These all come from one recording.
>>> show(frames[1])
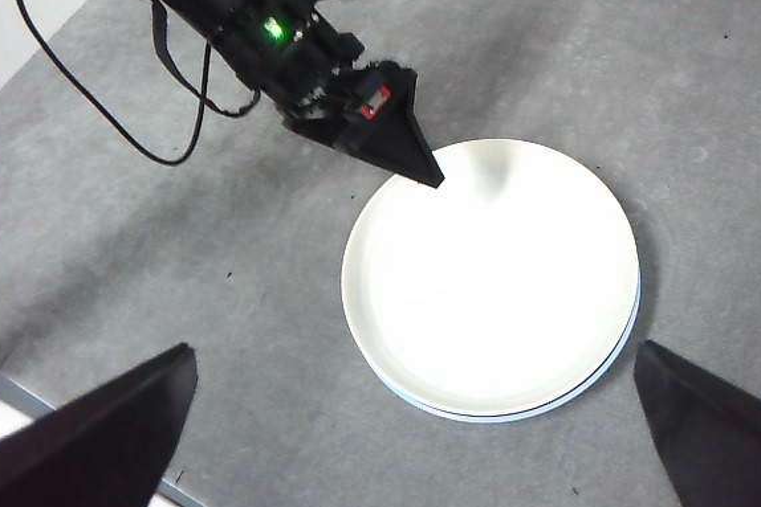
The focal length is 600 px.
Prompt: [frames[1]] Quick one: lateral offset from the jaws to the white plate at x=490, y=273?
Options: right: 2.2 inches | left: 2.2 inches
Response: right: 2.2 inches

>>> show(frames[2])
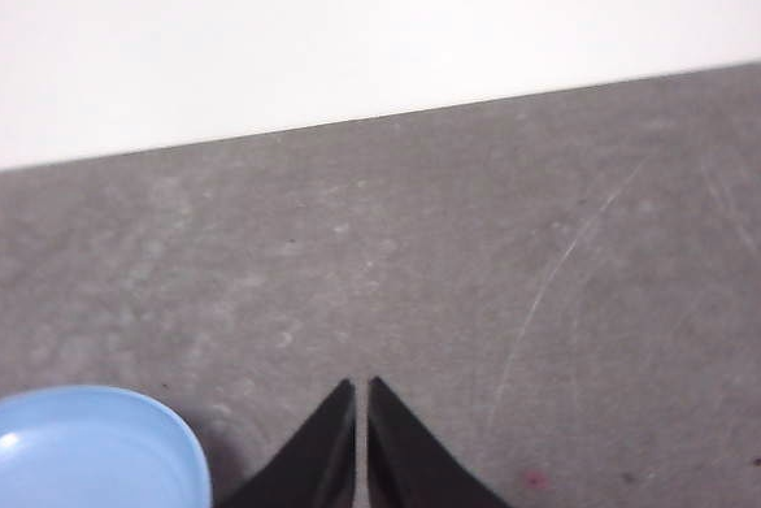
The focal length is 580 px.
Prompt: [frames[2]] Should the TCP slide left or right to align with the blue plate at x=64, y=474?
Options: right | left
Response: left

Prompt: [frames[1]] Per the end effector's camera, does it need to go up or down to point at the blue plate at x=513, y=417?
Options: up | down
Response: down

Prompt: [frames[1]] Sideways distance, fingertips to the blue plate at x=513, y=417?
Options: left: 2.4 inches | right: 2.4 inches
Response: right: 2.4 inches

